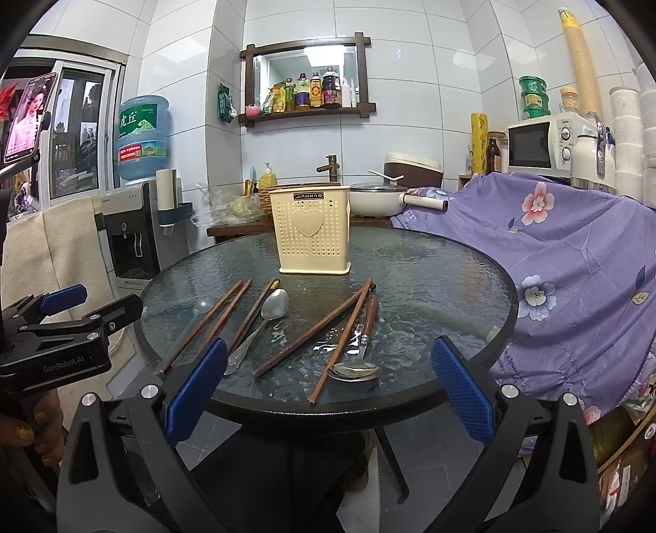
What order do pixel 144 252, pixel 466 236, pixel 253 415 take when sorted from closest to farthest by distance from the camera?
1. pixel 253 415
2. pixel 466 236
3. pixel 144 252

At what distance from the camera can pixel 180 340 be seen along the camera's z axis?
0.272 meters

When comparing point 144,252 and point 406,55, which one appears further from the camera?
point 406,55

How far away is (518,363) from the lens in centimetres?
49.1

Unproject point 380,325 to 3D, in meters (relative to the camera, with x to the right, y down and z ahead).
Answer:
(0.065, 0.075, 0.302)

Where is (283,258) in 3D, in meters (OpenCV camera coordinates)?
(-0.084, -0.011, 0.475)

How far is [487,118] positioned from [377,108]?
2.228 ft

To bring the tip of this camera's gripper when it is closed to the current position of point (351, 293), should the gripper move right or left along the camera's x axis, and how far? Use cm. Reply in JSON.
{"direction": "right", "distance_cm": 3.5}

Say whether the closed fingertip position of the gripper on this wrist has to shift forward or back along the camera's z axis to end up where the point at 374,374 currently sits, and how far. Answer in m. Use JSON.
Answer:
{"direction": "forward", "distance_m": 0.075}

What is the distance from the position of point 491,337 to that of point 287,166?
4.455 ft

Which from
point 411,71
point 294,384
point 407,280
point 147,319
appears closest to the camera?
point 294,384

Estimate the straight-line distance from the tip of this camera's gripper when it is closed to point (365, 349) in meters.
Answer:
0.143

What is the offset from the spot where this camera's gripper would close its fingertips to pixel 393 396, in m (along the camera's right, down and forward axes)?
(0.055, 0.076, 0.061)

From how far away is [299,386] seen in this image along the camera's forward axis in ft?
0.689

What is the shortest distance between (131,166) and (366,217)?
41.98 inches

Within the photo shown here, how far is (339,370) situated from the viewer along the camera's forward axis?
7.98 inches

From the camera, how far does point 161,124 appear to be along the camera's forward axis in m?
0.827

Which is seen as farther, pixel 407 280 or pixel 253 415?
pixel 407 280

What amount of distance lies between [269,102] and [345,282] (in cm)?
122.0

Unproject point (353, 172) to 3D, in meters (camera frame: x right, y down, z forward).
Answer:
(0.144, -0.516, 1.347)

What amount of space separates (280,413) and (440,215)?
0.884 metres

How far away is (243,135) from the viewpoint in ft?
4.305

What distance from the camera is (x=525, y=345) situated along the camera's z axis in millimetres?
485

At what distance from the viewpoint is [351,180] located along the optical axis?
1363 mm

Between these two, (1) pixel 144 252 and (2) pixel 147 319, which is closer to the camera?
(2) pixel 147 319

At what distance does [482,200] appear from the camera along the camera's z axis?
37.29 inches

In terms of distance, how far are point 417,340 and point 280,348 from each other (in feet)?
0.506
